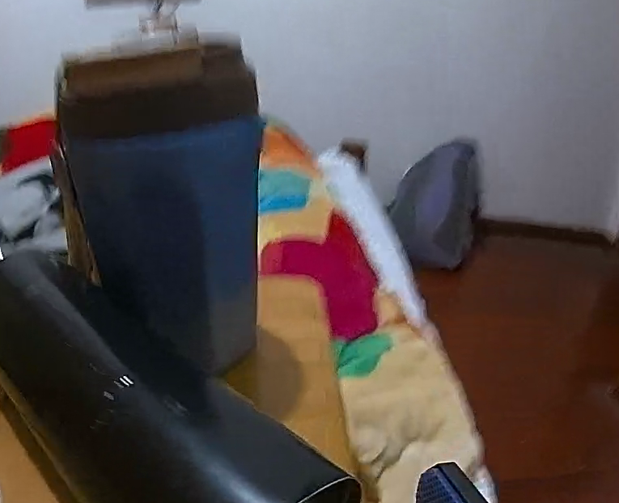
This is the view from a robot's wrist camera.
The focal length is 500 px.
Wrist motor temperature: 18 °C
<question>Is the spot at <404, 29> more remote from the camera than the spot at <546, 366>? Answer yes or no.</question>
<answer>Yes</answer>
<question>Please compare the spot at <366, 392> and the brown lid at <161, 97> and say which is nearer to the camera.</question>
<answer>The brown lid at <161, 97></answer>
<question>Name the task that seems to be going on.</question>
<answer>Possibly handling the blue container</answer>
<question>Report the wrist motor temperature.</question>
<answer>The wrist motor temperature is 18 °C.</answer>
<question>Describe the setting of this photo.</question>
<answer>It is an indoor room with a pale wall, a reddish-brown floor and a bed-like surface with a colorful cover.</answer>
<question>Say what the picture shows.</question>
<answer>A blurry indoor view shows a blue container with a dark brown top near a shiny black object, with a colorful cover behind them and a gray bag-like object on the floor by the wall.</answer>
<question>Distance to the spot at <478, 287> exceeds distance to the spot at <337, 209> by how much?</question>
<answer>Approximately 3.1 ft</answer>
